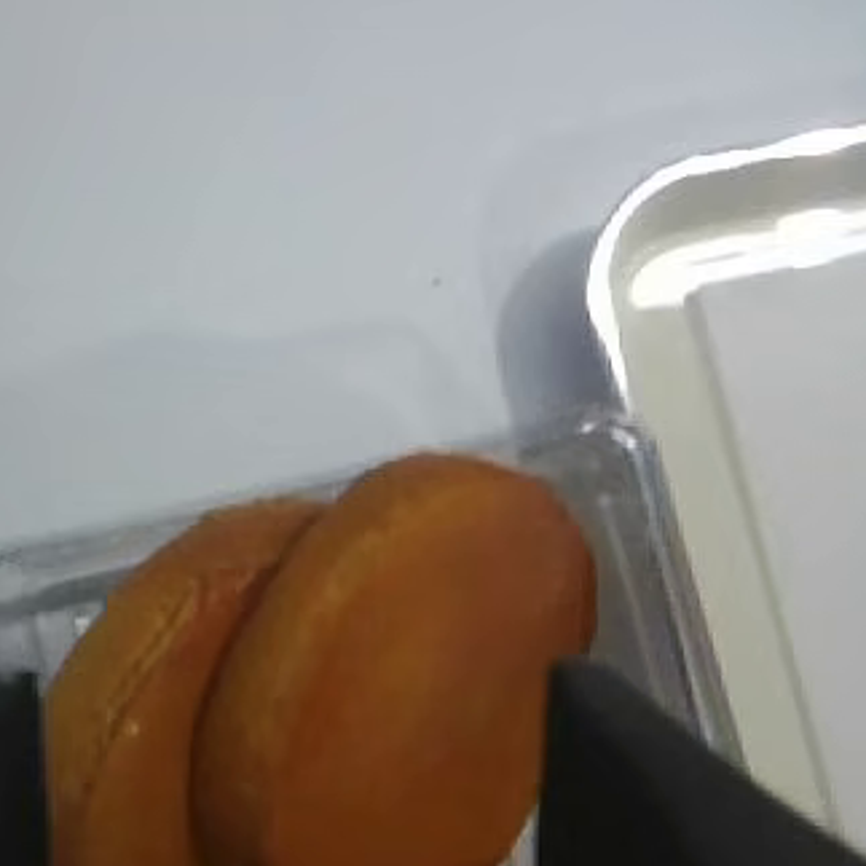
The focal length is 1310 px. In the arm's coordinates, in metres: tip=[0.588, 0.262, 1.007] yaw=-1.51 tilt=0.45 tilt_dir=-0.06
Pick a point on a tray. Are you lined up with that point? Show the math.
Tray: pixel (25, 601)
Going straight down, the gripper lands at: (250, 725)
Error right in the picture ≈ -0.046 m
Error up in the picture ≈ 0.020 m
Picture right, in the arm's axes = (cos(yaw), sin(yaw)) = (cos(-1.51), sin(-1.51)) = (0.061, -0.998)
Picture up, in the arm's axes = (-sin(yaw), cos(yaw)) = (0.998, 0.061)
Move = error right * picture right + error up * picture up = -0.046 * (0.061, -0.998) + 0.020 * (0.998, 0.061) = (0.017, 0.047) m
Goal = tip + move = (0.588, 0.262) + (0.017, 0.047) = (0.605, 0.309) m
Distance to move = sqrt(0.017^2 + 0.047^2) = 0.050 m
Lined up (within 0.02 m)? 0.050 >= 0.02, so no
